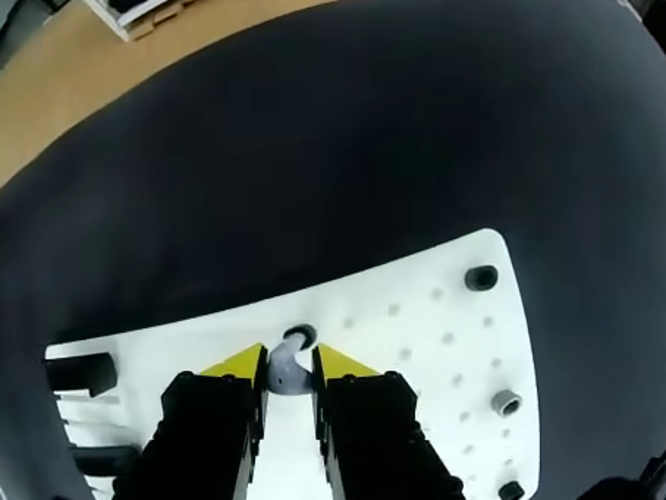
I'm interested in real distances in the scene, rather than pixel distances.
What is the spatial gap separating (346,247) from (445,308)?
53mm

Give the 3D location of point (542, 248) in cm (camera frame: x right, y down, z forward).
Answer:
(10.7, 0.1, 13.3)

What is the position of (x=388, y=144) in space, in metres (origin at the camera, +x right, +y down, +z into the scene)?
(0.028, -0.053, 0.149)

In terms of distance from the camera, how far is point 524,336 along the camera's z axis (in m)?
0.123

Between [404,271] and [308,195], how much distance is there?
58 mm

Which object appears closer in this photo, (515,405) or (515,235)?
(515,405)

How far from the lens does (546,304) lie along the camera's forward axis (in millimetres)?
128

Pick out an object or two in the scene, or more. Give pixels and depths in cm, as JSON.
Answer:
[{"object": "tiny grey rounded earbud", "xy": [286, 370], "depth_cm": 10.1}]

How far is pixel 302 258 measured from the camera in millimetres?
145

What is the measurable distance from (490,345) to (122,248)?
0.207 m

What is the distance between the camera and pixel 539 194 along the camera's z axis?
0.136m

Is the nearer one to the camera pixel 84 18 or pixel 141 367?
pixel 141 367

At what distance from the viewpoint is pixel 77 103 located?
1155 mm

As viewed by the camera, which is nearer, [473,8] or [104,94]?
[473,8]

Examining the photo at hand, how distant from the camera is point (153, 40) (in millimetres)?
1148

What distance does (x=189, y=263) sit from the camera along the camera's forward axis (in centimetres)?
15.2

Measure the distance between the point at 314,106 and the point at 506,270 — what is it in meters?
0.129

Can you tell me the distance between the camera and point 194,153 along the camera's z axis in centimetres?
16.1
